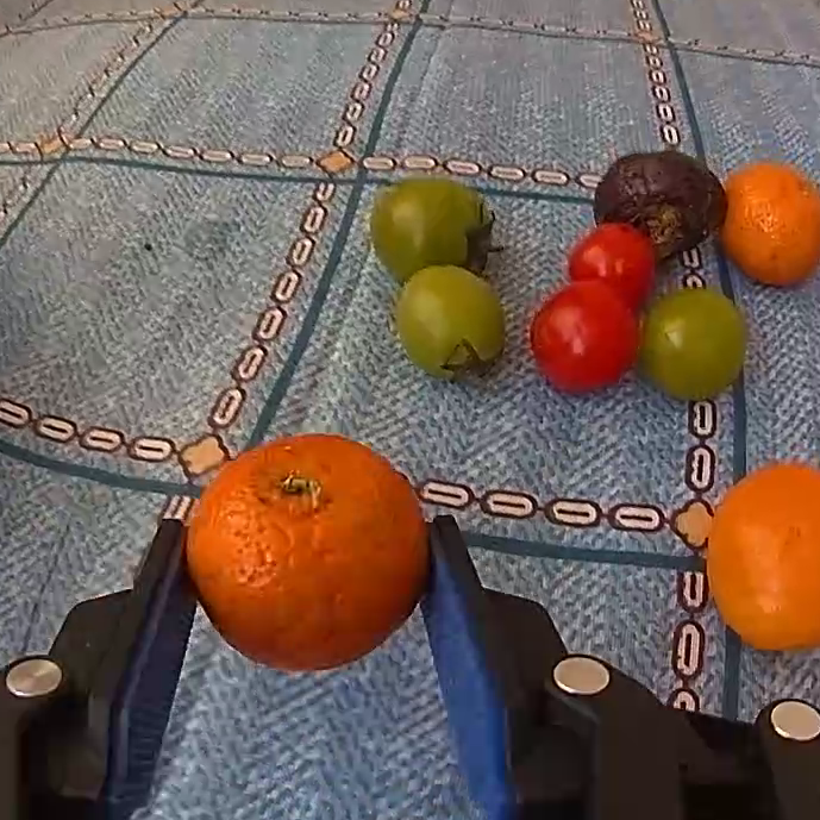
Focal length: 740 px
<question>Before I do anything, I need to know how wide the tangerine at (x=306, y=548) is.</question>
<answer>36 millimeters.</answer>
<question>Okay, the blue bedspread at (x=554, y=66) versus the tangerine at (x=306, y=548): which one's closer to the camera?</question>
<answer>The tangerine.</answer>
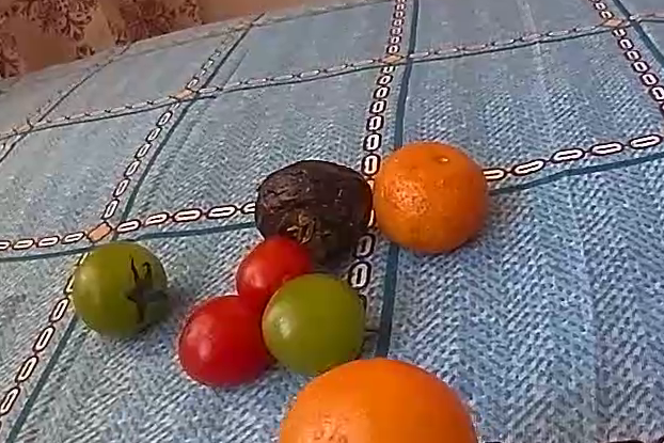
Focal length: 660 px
<question>Before I do anything, I need to know how wide the dark avocado at (x=315, y=208) is.</question>
<answer>38 millimeters.</answer>
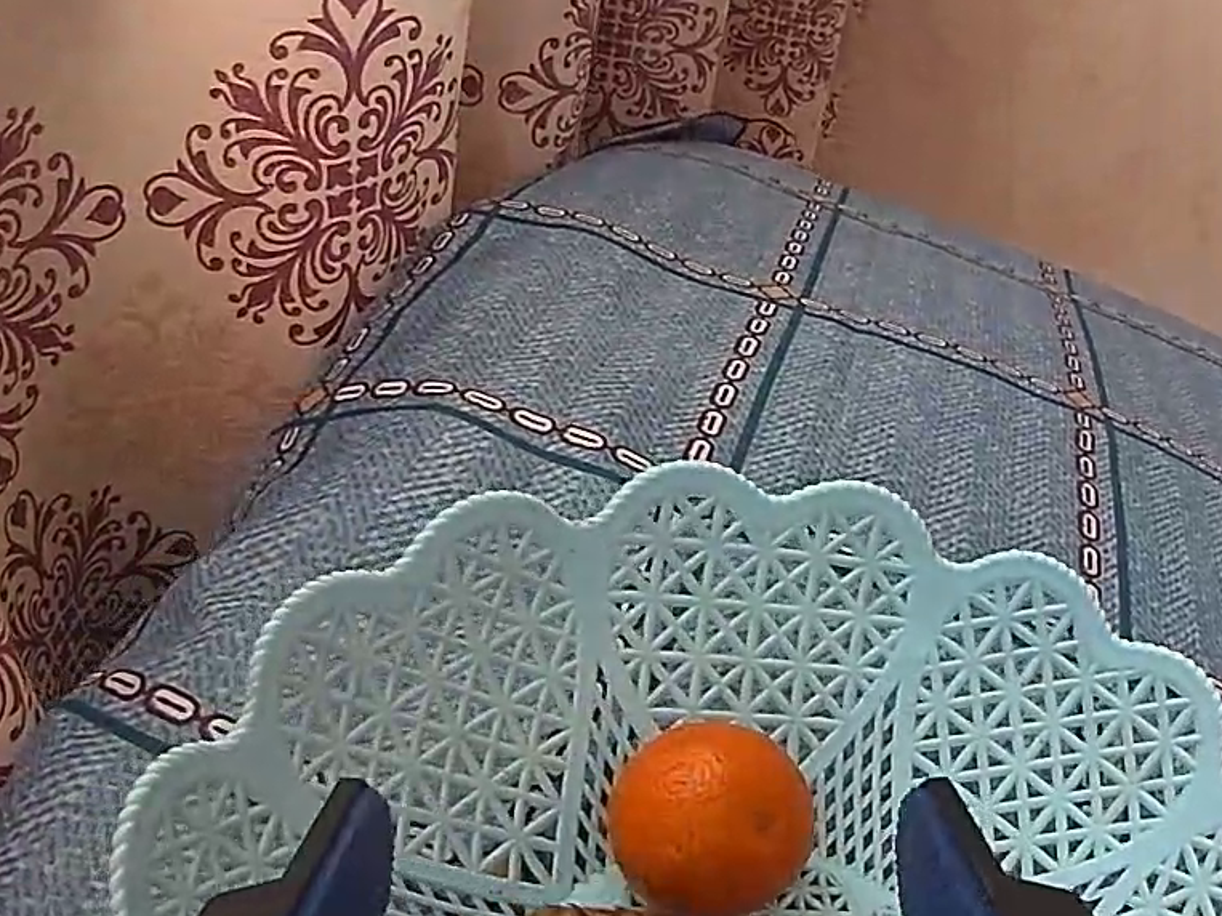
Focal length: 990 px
<question>Before I do anything, I need to know how wide the orange at (x=708, y=817) is.</question>
<answer>38 millimeters.</answer>
